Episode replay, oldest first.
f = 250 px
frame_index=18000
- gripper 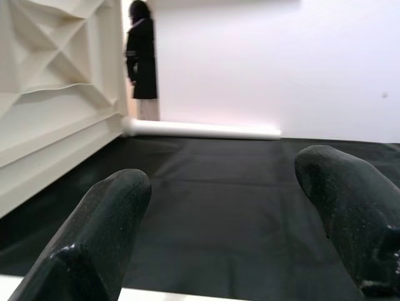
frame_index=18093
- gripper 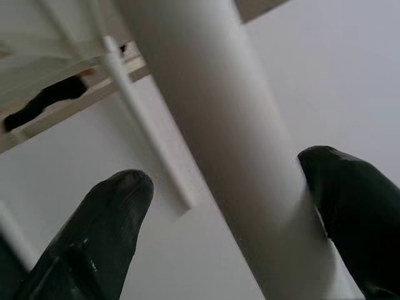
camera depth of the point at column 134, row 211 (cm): 8.2
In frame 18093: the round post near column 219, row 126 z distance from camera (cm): 6.7
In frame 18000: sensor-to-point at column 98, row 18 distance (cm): 45.6
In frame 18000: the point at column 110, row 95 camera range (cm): 52.4
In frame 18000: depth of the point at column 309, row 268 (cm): 23.4
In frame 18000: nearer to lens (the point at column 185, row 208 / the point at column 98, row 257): point at column 98, row 257
